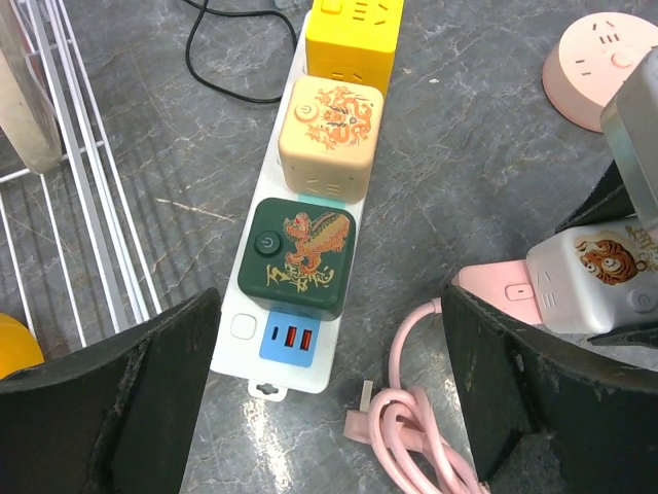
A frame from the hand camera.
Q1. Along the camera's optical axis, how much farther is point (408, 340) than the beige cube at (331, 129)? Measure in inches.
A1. 2.0

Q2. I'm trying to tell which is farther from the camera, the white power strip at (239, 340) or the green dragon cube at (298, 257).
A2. white power strip

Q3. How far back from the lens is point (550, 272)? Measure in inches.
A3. 9.1

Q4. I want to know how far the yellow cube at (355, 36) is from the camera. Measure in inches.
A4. 10.1

